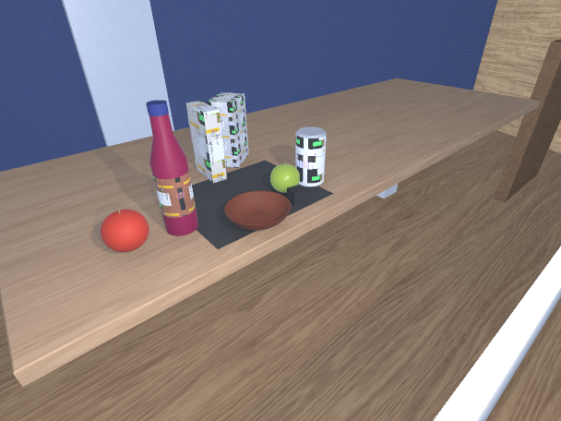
Camera-to-bowl at (257, 210) range (centimetres)? Format: JSON
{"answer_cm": 66.9}
Give me the range from the camera to point (487, 269). (Unit: centimetres) Format: JSON
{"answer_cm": 167.7}
How far back from the lens is the box at (207, 140) (centimetres)? Format: JSON
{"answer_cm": 72.5}
What is the depth value of the can at (310, 155) (centimetres)? Format: JSON
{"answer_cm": 70.9}
